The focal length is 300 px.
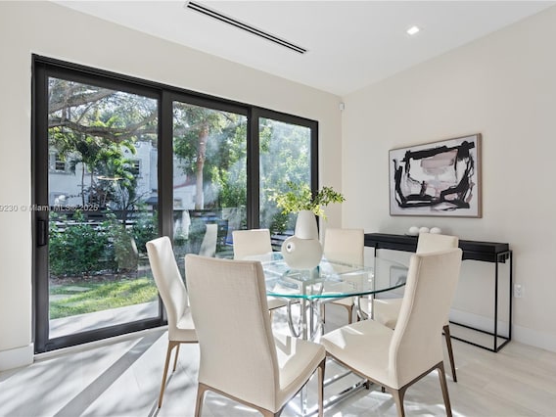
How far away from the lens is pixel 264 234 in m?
3.06

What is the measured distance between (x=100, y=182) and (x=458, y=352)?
3391 millimetres

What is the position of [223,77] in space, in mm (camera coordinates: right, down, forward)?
(-586, -1416, 3321)

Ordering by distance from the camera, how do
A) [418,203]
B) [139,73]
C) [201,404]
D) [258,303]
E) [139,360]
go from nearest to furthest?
1. [258,303]
2. [201,404]
3. [139,360]
4. [139,73]
5. [418,203]

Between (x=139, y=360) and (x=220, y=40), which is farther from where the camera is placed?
(x=220, y=40)

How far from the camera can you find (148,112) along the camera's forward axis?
117 inches

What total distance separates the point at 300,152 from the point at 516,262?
8.72 ft

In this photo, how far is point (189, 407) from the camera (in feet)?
5.97

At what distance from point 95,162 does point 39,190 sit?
1.54 ft

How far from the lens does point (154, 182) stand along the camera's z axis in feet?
9.84

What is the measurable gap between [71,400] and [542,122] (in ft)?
13.2

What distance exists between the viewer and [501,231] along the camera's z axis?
2780 mm

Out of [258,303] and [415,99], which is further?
[415,99]

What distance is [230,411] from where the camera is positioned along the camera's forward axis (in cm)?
179

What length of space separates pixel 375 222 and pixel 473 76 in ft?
6.20

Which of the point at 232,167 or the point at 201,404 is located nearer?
the point at 201,404

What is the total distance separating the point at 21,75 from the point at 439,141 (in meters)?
3.75

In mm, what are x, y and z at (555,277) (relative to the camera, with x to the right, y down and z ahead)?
(2294, 570, 2460)

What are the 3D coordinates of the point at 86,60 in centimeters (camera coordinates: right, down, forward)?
(-158, -123, 257)

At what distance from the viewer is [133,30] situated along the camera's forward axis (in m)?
2.79

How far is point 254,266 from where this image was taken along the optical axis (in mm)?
1160

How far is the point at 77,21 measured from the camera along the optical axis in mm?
2540

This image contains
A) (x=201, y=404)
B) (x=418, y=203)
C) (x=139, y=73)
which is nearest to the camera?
(x=201, y=404)
